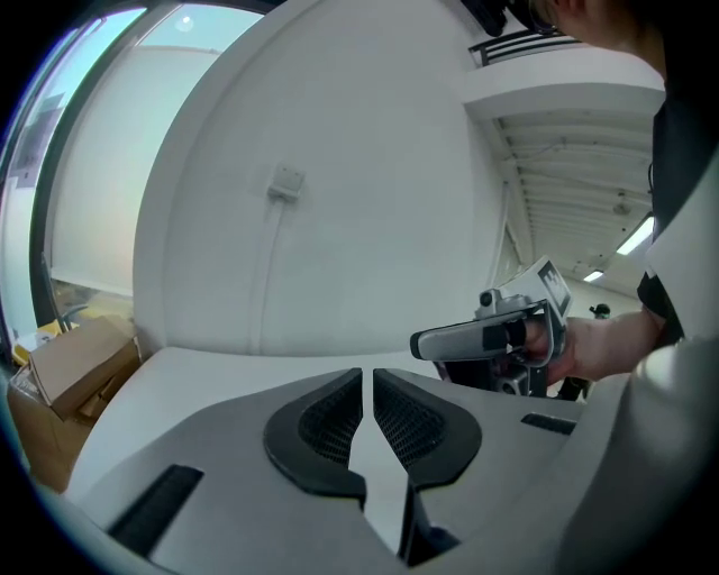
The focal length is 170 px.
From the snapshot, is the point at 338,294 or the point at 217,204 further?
the point at 338,294

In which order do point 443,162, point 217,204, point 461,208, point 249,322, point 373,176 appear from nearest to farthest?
point 217,204
point 249,322
point 373,176
point 443,162
point 461,208

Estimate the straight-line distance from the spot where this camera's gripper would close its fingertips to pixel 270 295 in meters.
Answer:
0.437

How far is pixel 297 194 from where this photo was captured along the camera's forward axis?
0.404 metres

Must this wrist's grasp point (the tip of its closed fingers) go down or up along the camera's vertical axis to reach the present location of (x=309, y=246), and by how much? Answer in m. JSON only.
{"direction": "up", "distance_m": 0.175}

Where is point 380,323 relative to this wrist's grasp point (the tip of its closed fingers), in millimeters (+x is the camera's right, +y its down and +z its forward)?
(72, 104, 612)

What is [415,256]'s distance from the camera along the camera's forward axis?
0.743 m

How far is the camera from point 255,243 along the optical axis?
0.397 m

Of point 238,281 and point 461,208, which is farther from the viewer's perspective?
point 461,208

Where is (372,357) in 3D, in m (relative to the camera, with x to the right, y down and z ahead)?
(0.039, 0.261, 0.603)

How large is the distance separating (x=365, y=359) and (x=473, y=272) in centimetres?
112.7

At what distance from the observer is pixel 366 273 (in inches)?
24.34

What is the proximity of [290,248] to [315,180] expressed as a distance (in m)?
0.214

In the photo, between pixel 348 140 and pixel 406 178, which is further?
pixel 406 178

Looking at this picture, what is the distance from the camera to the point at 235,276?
385 mm

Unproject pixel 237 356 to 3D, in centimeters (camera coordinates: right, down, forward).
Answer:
(-34.5, 19.2, 39.2)

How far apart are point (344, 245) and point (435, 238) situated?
0.508 meters

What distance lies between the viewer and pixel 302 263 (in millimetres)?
485

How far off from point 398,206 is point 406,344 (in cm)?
68.4

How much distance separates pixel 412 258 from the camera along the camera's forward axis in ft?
2.416

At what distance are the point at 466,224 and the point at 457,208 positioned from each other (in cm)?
16.5

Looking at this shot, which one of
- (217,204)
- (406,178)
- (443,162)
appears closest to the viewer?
(217,204)

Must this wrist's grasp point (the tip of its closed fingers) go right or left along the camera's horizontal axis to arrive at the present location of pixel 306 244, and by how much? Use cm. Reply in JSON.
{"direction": "left", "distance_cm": 17.1}

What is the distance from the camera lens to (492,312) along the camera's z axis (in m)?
0.171

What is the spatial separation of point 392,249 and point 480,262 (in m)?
1.044

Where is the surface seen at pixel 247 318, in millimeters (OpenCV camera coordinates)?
(-324, 88, 427)

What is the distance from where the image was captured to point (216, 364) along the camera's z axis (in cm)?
33.0
